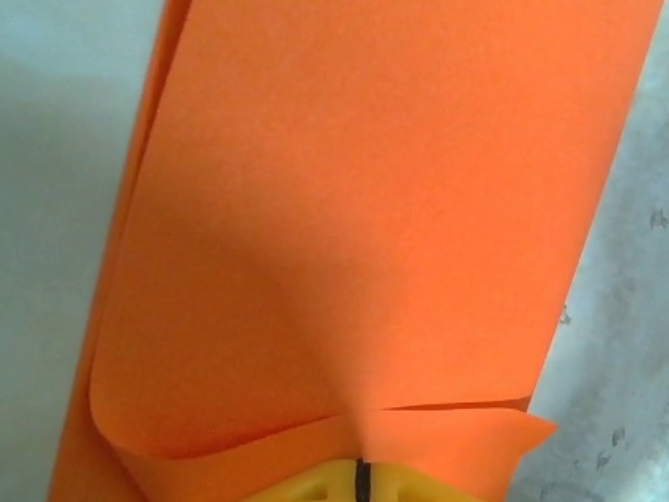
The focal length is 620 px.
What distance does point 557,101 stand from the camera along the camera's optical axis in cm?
10.7

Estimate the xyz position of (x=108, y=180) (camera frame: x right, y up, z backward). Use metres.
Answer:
(-0.021, 0.006, -0.057)

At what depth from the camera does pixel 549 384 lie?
0.461 feet

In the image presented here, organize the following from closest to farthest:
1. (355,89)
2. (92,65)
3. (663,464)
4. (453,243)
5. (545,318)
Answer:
(92,65) → (355,89) → (453,243) → (545,318) → (663,464)

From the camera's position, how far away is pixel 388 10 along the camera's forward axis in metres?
0.075

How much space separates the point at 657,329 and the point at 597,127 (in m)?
0.098

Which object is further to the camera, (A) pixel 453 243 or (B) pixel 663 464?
(B) pixel 663 464

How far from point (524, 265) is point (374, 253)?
1.66 inches

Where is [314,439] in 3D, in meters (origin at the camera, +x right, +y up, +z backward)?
(-0.003, -0.026, -0.085)

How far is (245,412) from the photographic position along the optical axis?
0.075 meters

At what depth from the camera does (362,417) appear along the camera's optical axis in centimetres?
9.1

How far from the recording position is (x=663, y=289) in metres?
0.183

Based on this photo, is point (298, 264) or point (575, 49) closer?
point (298, 264)

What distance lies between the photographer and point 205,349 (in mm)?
69

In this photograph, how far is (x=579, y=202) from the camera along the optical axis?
0.123 metres

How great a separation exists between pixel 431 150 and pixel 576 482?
5.12 inches

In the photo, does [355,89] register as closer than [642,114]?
Yes

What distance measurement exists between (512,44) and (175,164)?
0.191 feet

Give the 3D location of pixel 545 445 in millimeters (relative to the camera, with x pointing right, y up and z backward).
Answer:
(52, -48, -149)

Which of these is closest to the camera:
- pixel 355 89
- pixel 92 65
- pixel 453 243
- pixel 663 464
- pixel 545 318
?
pixel 92 65

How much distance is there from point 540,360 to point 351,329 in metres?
0.063

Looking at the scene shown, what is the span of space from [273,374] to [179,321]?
1.6cm

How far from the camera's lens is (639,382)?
7.51 inches
